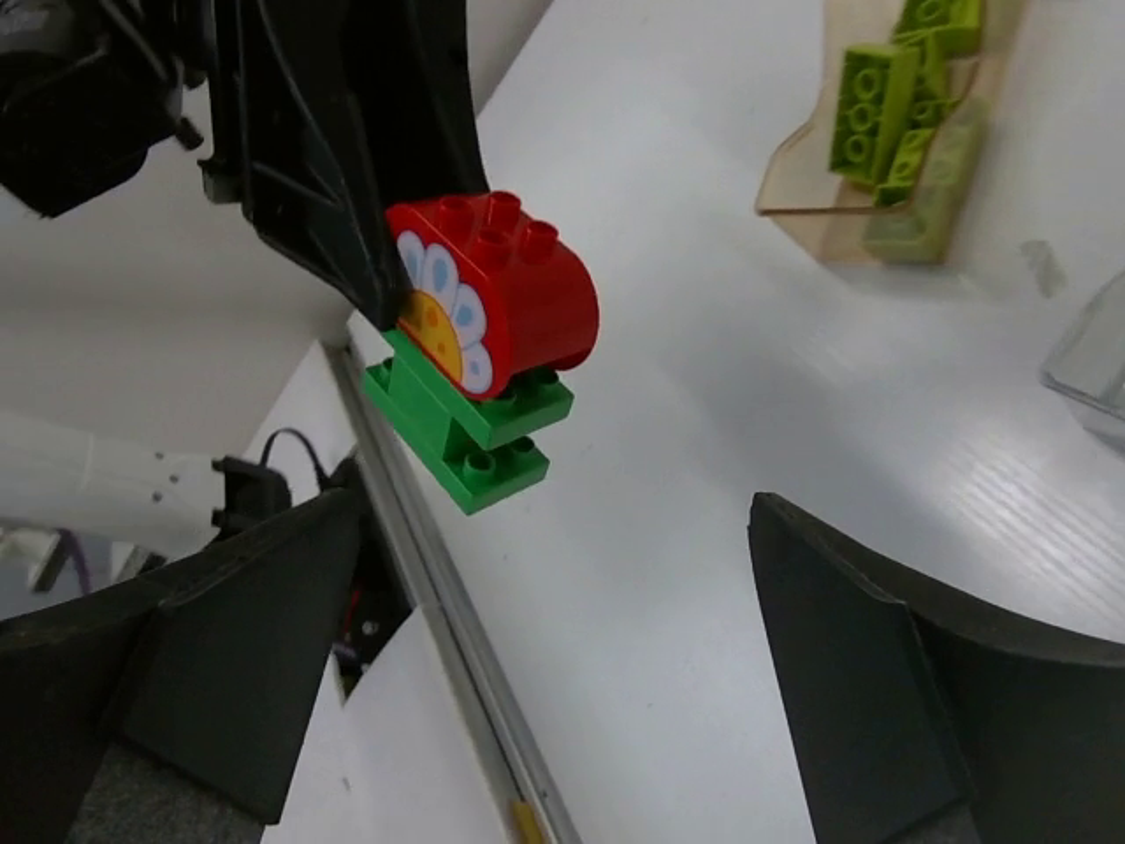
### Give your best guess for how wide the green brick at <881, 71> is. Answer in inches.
About 1.4 in, judging by the image.

